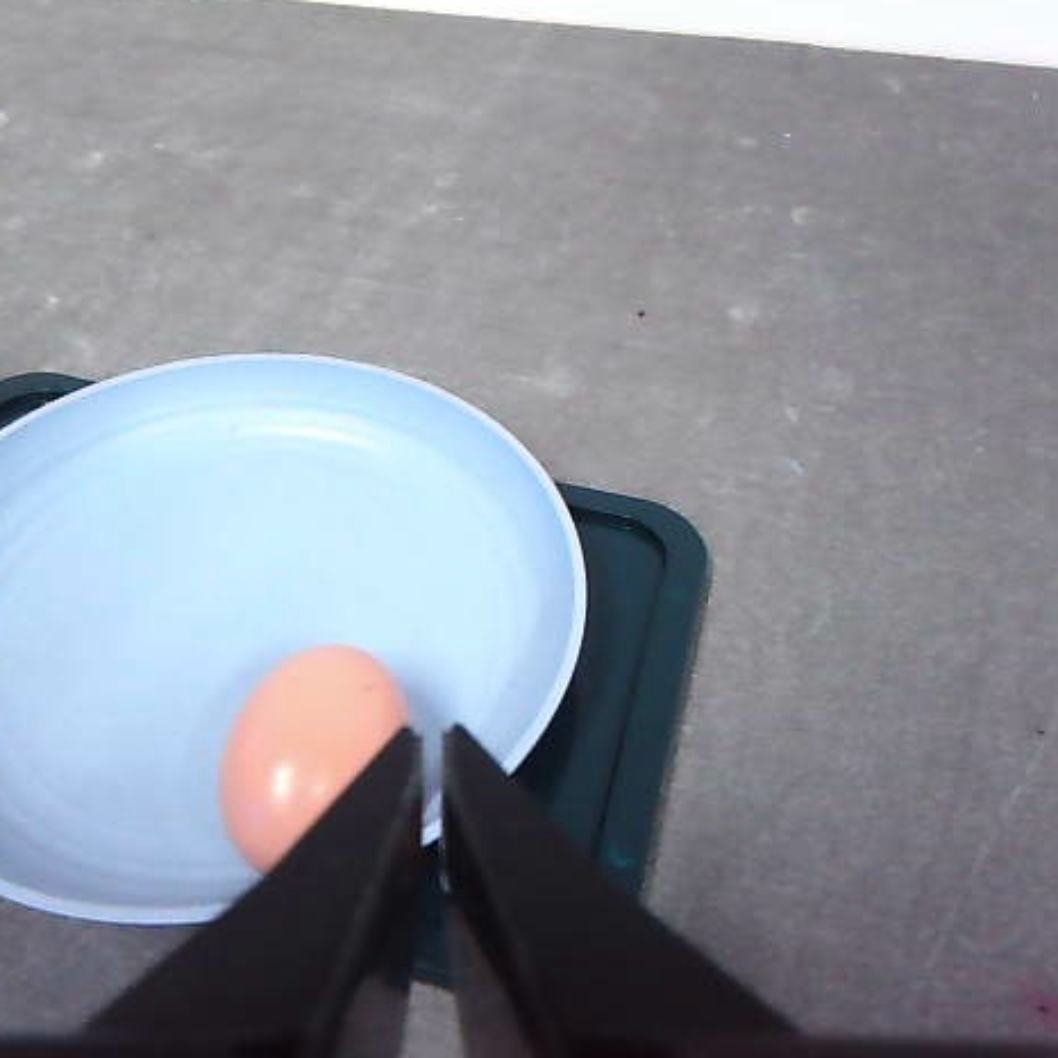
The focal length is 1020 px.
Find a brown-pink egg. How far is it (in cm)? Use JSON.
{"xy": [307, 754], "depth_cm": 23.1}
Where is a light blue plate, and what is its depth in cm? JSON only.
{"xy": [116, 607], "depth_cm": 31.2}
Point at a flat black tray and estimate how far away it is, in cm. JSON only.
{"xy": [634, 652], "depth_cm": 29.9}
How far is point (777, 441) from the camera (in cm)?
36.7
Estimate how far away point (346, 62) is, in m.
0.606
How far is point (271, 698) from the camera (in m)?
0.241
